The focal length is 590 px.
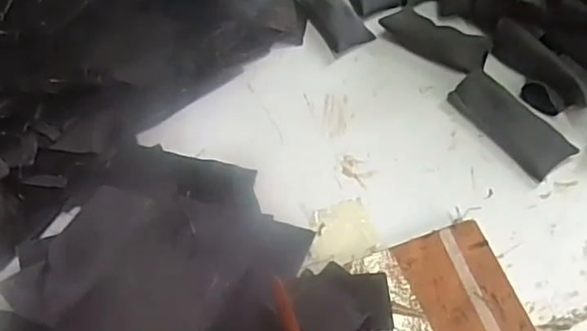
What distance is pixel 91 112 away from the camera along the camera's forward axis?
48.2 centimetres

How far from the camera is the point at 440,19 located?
56.0 cm

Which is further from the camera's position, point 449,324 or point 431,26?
point 431,26

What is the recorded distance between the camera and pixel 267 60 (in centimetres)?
54.5

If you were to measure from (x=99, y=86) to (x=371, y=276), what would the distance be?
0.261 meters

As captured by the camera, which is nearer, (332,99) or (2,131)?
(2,131)

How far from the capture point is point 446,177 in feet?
1.546

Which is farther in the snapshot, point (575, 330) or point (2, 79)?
point (2, 79)

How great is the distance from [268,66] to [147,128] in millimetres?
122

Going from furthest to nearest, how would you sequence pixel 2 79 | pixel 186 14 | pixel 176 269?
pixel 186 14, pixel 2 79, pixel 176 269

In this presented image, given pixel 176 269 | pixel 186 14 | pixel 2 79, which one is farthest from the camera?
pixel 186 14

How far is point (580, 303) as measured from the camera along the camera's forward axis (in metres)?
0.413

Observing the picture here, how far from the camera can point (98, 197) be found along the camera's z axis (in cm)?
45.5

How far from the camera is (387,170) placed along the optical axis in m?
0.479

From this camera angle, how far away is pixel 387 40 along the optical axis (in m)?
0.546

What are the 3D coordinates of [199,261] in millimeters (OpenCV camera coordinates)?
(-64, 65, 407)

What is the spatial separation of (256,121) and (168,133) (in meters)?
0.075

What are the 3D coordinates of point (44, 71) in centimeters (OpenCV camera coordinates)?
(-19.5, -7.4, 47.1)

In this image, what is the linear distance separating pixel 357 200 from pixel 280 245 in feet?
0.264

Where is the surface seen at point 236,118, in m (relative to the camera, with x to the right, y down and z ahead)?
(-0.049, -0.041, 0.517)

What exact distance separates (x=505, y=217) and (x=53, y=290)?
1.074ft

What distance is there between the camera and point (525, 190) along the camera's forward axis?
459 mm

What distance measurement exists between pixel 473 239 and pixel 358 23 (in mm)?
236
